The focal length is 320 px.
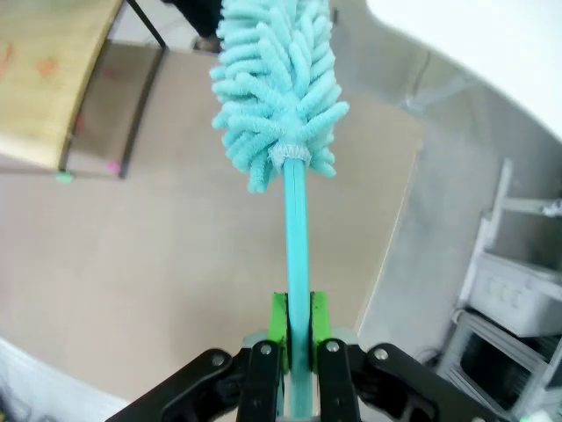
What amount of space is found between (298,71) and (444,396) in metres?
0.14

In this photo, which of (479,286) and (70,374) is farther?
(479,286)

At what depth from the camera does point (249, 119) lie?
135 millimetres

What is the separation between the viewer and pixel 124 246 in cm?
42.9

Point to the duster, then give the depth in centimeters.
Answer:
[278,79], 13.2 centimeters

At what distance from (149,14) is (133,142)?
125.1 centimetres

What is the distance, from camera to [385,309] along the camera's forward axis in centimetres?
135.8

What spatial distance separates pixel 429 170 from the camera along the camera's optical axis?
1307 millimetres

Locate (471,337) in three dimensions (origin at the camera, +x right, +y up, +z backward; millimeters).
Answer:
(914, -565, -1236)

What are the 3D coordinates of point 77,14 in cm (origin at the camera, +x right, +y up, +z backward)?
(-21.9, 22.1, -24.2)

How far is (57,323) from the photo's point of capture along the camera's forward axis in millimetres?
437

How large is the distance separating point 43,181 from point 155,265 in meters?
0.24

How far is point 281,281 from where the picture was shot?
44.5 centimetres

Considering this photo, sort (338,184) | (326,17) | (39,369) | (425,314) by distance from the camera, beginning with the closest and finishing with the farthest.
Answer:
1. (326,17)
2. (338,184)
3. (39,369)
4. (425,314)

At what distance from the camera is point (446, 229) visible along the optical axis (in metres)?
1.33

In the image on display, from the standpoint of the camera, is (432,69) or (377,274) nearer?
(377,274)

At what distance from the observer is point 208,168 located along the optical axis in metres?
0.42

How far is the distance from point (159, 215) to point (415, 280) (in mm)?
1252
